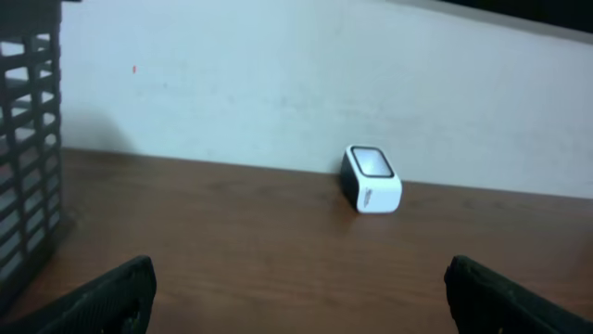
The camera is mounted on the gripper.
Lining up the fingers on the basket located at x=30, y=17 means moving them 218 mm to the left and 75 mm up.
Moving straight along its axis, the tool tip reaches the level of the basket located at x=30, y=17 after 199 mm.
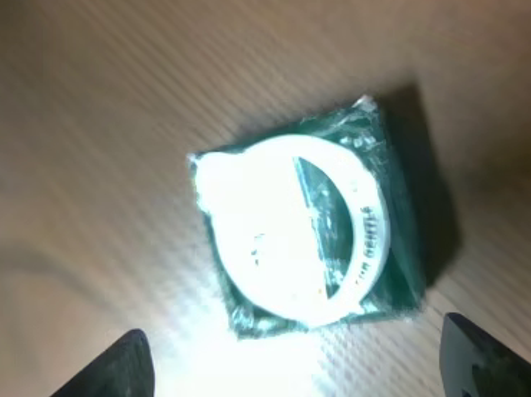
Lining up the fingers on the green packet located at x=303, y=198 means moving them 5 mm to the right and 15 mm up.
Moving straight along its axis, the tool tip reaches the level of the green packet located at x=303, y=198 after 48 mm.
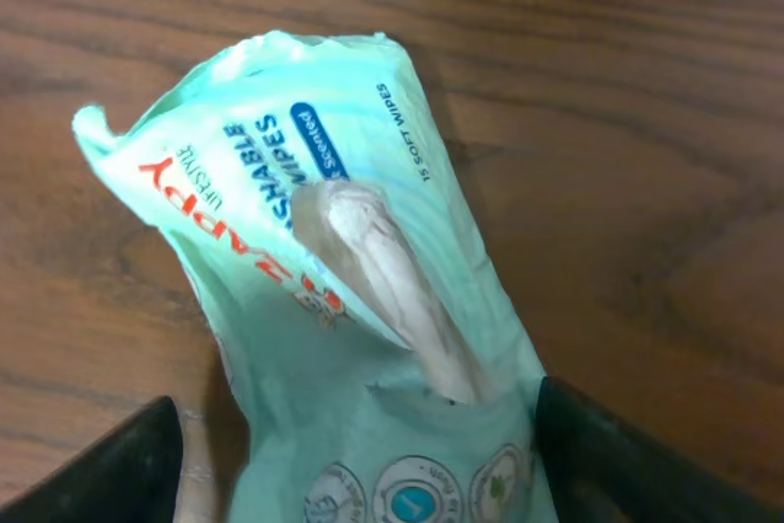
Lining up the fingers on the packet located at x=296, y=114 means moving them 9 mm to the left and 60 mm up.
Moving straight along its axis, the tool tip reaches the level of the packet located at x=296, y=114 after 15 mm.
